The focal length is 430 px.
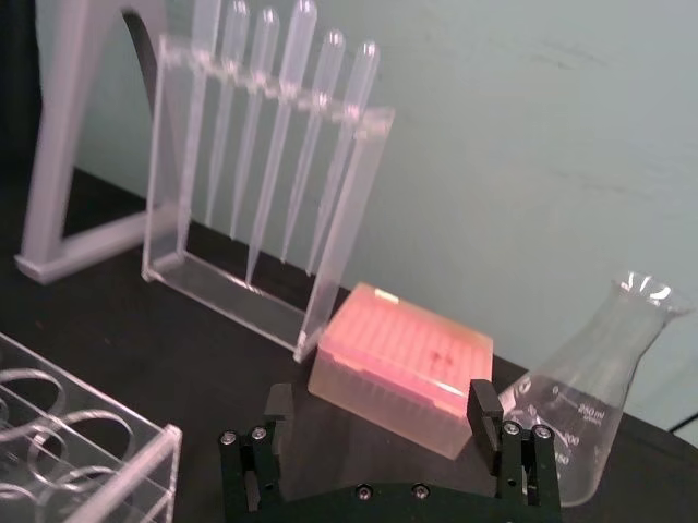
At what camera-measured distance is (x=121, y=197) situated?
469 millimetres

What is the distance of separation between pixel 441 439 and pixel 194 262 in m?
0.25

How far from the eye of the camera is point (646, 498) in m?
0.31

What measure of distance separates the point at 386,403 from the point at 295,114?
53.6 centimetres

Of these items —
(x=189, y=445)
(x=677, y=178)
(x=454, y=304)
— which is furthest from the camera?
(x=454, y=304)

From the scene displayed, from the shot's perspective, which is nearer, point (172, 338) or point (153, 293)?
point (172, 338)

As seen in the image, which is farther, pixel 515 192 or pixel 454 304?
pixel 454 304

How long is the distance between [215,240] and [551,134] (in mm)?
463

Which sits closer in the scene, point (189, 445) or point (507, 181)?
point (189, 445)

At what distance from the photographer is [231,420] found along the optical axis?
26.6cm

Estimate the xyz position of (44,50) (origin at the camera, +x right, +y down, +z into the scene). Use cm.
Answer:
(-54.4, -38.0, 76.2)

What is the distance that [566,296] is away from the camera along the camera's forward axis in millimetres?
665

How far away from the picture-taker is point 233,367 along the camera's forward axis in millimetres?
304

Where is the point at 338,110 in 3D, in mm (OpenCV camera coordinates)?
(-6, -95, 269)

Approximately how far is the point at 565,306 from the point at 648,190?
0.670 ft

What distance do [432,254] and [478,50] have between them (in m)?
0.31

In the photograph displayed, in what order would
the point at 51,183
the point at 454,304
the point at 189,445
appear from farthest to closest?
1. the point at 454,304
2. the point at 51,183
3. the point at 189,445

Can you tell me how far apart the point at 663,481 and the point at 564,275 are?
370 mm

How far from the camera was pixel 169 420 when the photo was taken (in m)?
0.26

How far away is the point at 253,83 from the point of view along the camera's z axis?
272mm

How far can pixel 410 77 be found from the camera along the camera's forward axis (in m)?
0.62

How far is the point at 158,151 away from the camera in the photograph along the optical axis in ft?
1.01

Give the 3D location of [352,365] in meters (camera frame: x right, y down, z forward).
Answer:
(0.003, 0.068, 0.283)
